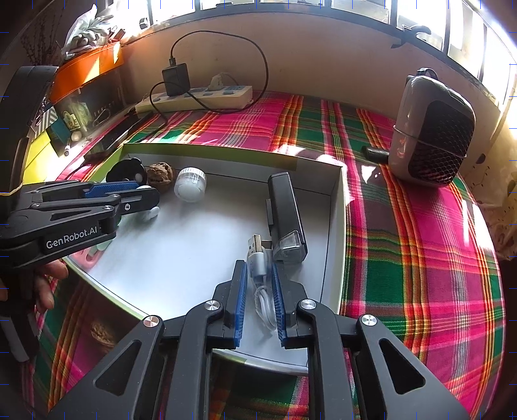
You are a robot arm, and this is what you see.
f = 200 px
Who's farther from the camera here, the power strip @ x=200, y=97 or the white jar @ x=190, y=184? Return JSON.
{"value": "power strip"}
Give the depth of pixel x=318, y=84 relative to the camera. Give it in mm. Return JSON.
{"value_mm": 339}
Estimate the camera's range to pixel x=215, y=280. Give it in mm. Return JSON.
{"value_mm": 130}
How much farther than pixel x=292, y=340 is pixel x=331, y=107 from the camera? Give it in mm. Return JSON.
{"value_mm": 266}
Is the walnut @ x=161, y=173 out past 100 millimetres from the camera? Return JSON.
{"value": true}
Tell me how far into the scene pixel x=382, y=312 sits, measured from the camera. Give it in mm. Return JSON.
{"value_mm": 110}
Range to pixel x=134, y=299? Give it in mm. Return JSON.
{"value_mm": 119}
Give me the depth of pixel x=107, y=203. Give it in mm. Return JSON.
{"value_mm": 103}
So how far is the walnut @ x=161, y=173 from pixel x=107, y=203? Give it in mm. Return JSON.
{"value_mm": 69}
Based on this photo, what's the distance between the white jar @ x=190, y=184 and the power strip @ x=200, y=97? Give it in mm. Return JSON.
{"value_mm": 248}
